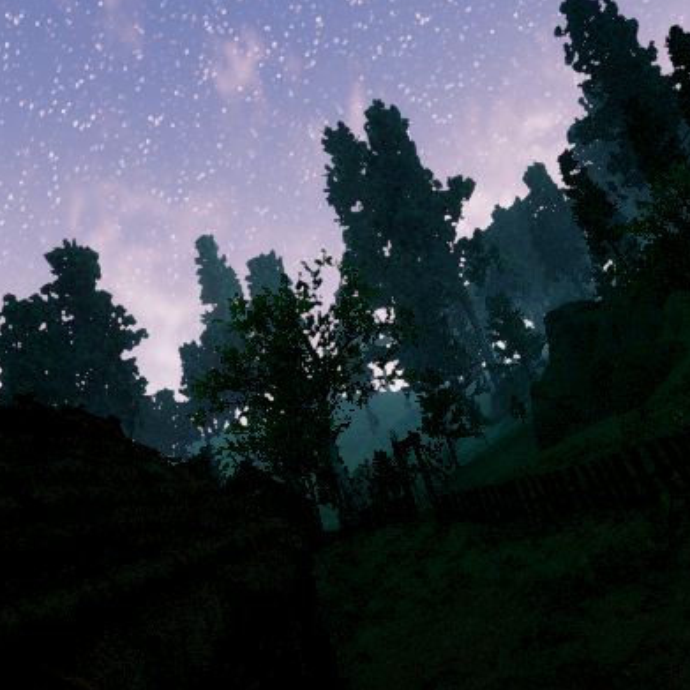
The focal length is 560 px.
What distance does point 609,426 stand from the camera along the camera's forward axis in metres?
37.5

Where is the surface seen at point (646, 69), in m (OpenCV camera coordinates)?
(39.27, -35.78, 68.09)

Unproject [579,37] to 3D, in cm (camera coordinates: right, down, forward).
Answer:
(3157, -4130, 7070)

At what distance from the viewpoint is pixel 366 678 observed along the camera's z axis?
14383mm

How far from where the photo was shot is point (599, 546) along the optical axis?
13.0m

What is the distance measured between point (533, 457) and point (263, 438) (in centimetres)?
2603

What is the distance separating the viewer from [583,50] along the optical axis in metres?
69.1

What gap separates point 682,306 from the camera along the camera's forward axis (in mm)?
43820

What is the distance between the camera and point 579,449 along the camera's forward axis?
32097 millimetres

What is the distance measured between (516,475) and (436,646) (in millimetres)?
20420

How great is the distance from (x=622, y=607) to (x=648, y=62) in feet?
250

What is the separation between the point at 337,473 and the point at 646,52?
67.4m

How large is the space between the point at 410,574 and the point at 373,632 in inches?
138

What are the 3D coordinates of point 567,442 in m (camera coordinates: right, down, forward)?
(16.52, 7.15, 41.51)

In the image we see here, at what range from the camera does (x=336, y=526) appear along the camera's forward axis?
261 feet

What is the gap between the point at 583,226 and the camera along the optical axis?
58.6m

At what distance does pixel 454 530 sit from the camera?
21.4m

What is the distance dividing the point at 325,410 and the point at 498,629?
797 inches
